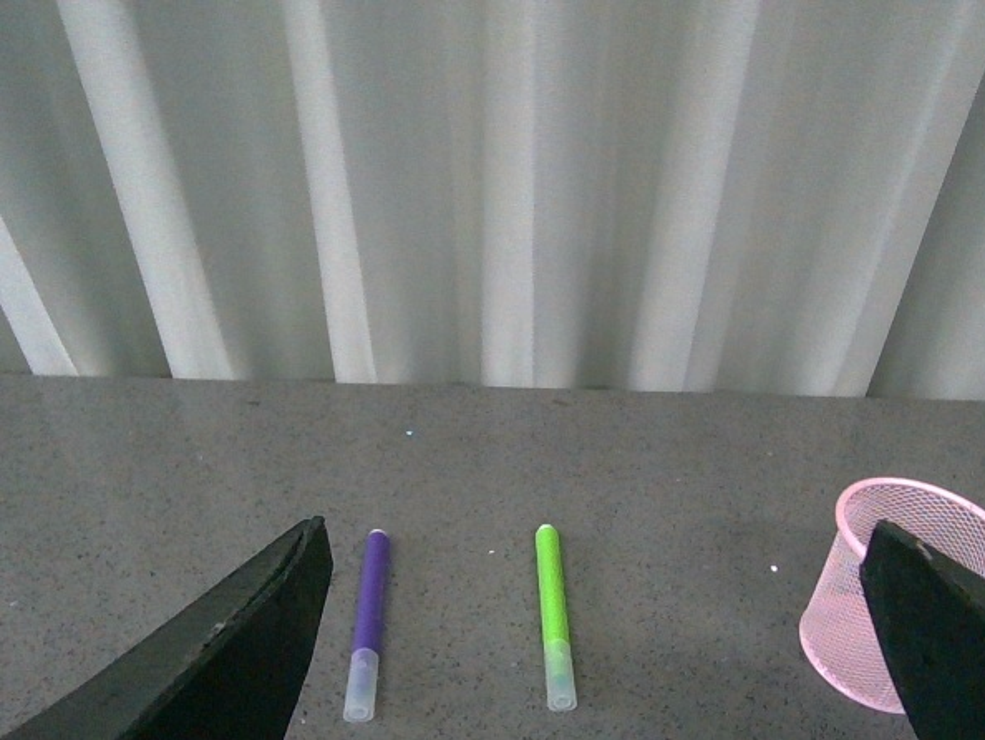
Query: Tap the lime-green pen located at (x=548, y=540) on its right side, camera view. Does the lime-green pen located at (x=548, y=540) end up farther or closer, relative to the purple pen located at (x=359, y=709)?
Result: closer
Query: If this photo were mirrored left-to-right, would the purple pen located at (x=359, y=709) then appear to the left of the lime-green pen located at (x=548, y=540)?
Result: no
